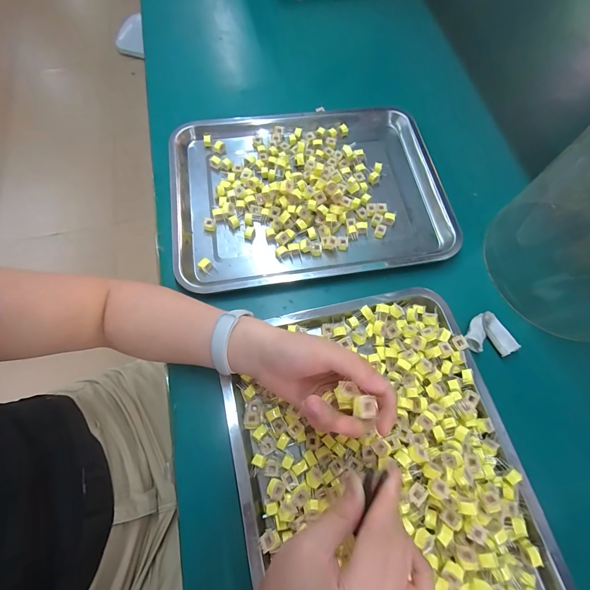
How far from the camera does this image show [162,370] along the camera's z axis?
0.536 m

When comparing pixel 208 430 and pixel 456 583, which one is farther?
pixel 208 430

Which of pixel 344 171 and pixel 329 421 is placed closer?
pixel 329 421

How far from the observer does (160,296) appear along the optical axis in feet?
1.143

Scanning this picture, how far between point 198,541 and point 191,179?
46.0 centimetres

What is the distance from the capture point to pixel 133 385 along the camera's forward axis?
515 millimetres

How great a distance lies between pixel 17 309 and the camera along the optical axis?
0.259 metres

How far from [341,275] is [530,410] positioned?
0.364m

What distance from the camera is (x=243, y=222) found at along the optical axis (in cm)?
44.9

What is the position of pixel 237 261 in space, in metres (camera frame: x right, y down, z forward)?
(-0.080, -0.046, 0.432)

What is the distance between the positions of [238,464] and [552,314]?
434 mm

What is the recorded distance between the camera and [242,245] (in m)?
0.444

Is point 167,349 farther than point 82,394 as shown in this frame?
No

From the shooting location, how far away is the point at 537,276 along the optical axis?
1.289 feet

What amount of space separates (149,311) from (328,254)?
0.243 metres

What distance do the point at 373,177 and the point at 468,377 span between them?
0.305 meters

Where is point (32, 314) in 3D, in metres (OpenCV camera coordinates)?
(-0.229, 0.017, 0.271)

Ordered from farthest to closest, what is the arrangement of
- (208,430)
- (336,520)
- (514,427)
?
(514,427) → (208,430) → (336,520)

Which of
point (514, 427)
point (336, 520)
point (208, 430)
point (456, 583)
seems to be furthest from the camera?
point (514, 427)

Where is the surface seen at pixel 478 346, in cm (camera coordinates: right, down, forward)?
(22.7, 6.4, 38.3)

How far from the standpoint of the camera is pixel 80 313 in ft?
1.024

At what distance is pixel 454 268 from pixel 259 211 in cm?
76.1

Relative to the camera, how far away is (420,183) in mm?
484
